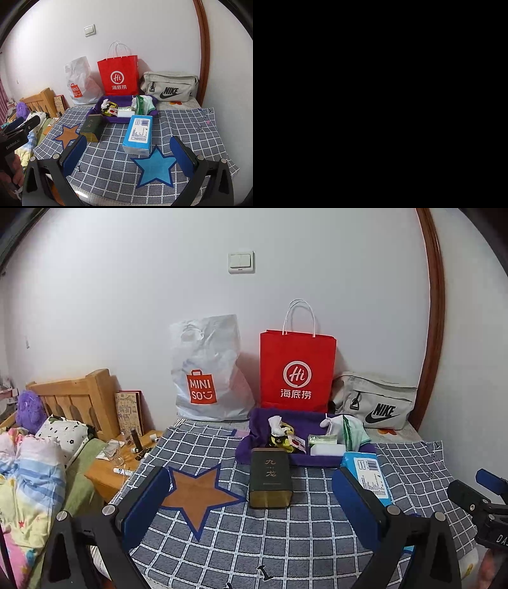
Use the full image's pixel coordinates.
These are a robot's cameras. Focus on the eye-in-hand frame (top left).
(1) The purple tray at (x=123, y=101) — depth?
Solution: That's 61.8 centimeters.
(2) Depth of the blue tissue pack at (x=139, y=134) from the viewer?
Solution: Somewhere near 32.5 centimeters.
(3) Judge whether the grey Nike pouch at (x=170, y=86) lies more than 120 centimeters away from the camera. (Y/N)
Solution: N.
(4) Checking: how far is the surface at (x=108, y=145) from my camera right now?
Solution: I'd say 36.6 centimeters.
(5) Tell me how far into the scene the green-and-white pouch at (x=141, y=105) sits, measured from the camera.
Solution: Roughly 47.9 centimeters from the viewpoint.
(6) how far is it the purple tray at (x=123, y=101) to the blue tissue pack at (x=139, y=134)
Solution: The distance is about 32.9 centimeters.
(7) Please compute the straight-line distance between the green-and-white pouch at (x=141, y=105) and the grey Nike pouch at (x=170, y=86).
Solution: Best guess: 21.8 centimeters.
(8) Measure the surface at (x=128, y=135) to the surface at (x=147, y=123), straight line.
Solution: 8.6 centimeters
